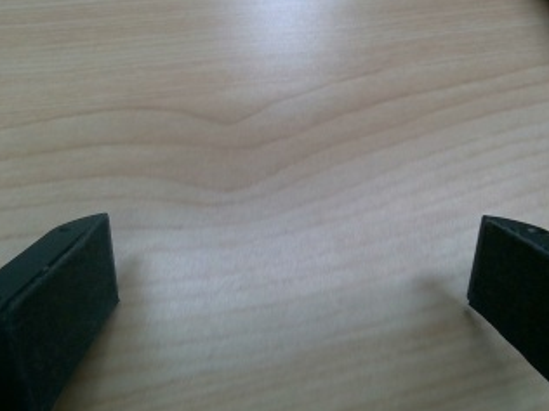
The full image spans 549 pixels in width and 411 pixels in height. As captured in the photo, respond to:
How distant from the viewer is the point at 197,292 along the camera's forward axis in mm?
97

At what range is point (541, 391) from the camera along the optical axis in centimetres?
9.2

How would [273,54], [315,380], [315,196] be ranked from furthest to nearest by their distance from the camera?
[273,54]
[315,196]
[315,380]

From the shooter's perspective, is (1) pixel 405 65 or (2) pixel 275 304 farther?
(1) pixel 405 65

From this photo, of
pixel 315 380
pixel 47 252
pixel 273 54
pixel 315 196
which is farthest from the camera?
pixel 273 54

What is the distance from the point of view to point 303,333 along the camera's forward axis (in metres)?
0.094

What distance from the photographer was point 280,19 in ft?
0.489

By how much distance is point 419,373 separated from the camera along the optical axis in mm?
92

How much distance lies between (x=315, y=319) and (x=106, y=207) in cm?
6.6

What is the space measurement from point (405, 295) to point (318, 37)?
0.100m

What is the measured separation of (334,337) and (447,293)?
3.3 cm

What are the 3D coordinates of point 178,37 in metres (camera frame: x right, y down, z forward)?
(-0.037, -0.064, 0.141)

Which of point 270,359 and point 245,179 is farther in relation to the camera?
point 245,179

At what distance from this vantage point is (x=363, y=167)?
118 millimetres

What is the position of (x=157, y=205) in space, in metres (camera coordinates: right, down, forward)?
(-0.034, 0.000, 0.108)

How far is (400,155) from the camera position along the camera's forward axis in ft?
0.399

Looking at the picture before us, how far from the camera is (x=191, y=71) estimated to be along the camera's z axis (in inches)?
5.25

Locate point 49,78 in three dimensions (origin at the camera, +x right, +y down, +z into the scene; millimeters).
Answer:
(-79, -45, 128)

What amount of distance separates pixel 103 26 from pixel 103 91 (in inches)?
1.33

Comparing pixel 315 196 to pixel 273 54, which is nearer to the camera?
pixel 315 196

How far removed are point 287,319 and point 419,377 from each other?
34mm

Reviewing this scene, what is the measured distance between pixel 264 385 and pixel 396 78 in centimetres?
11.1

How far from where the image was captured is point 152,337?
9.1 centimetres
